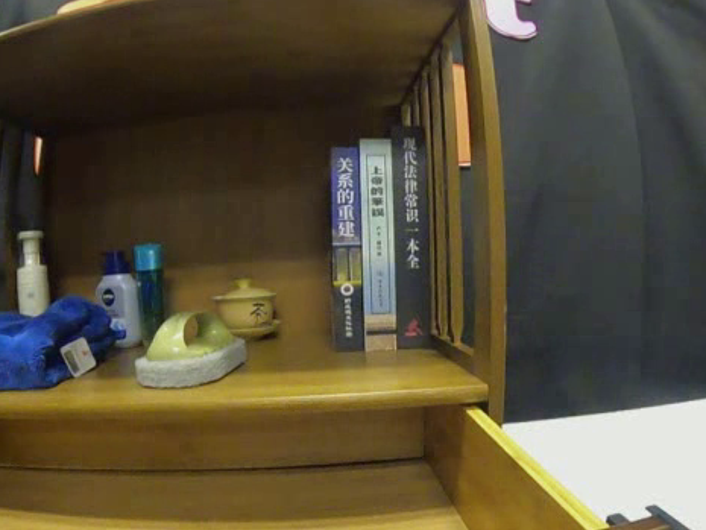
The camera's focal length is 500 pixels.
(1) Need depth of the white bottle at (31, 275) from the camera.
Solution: 581 millimetres.
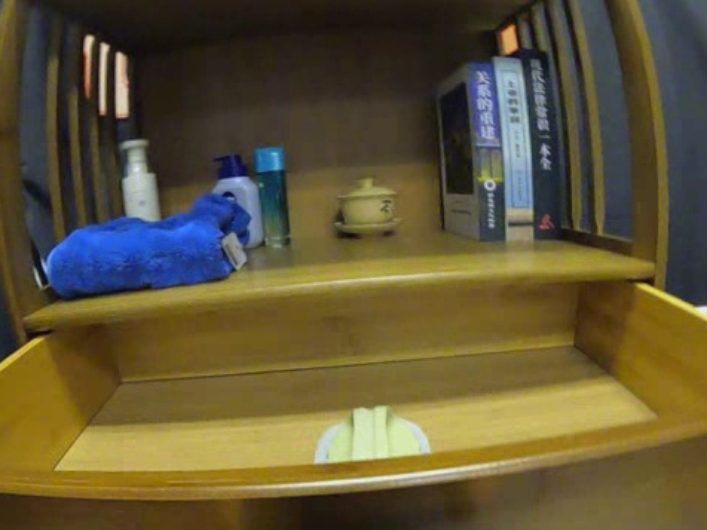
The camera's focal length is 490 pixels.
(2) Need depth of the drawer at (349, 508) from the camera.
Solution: 120 millimetres.
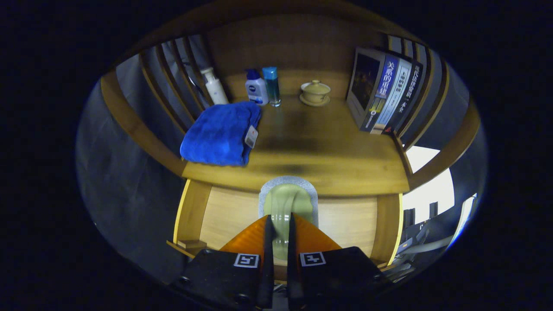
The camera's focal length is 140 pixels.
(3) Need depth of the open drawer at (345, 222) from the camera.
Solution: 316 millimetres.
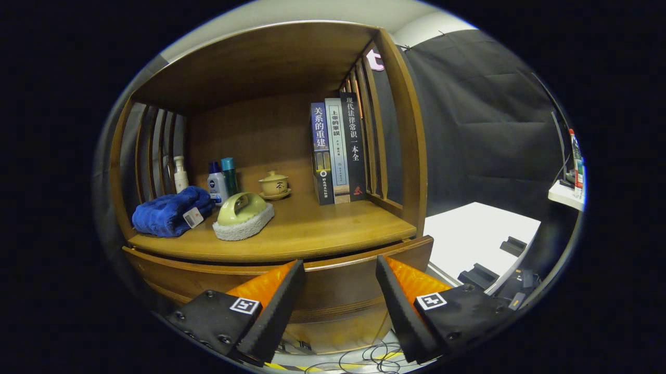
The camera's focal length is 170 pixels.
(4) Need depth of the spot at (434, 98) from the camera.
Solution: 884 millimetres.
